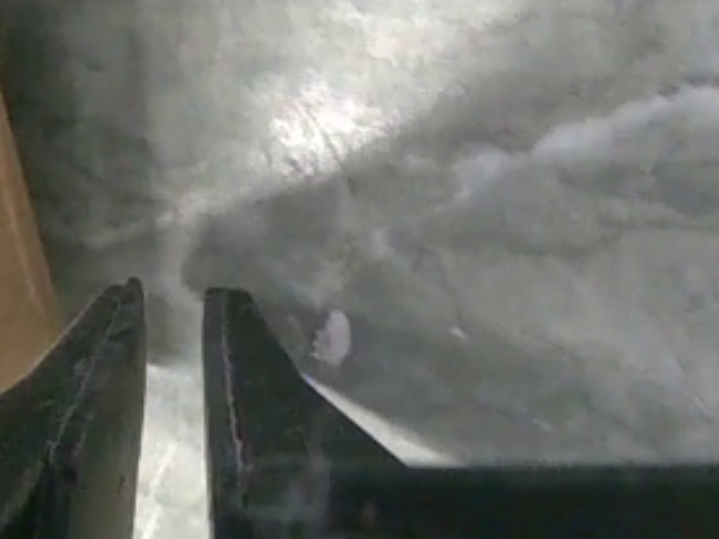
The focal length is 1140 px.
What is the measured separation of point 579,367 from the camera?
12.9 centimetres

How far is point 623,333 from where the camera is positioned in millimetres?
125

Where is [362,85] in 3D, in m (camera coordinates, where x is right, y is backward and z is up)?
(0.000, -0.129, 0.021)

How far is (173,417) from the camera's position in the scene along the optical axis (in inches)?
6.68

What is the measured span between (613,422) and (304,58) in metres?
0.053

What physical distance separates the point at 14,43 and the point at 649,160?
9.0 cm

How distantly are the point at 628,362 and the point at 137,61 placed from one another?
71 mm

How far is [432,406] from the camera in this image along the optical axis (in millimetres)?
143

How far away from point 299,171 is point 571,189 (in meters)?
0.034

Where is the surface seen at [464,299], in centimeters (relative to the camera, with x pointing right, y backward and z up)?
(1.2, -13.4, -0.3)

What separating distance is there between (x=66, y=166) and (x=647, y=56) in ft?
0.283

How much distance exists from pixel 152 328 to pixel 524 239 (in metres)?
0.062

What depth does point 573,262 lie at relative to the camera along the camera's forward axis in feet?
0.407

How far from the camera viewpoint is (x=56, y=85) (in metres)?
0.155

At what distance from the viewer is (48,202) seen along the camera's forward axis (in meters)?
0.166

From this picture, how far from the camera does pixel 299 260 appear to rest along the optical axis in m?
0.144

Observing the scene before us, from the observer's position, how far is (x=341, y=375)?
0.149m

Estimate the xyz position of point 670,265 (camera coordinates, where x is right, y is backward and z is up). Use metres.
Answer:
(0.031, -0.119, 0.001)
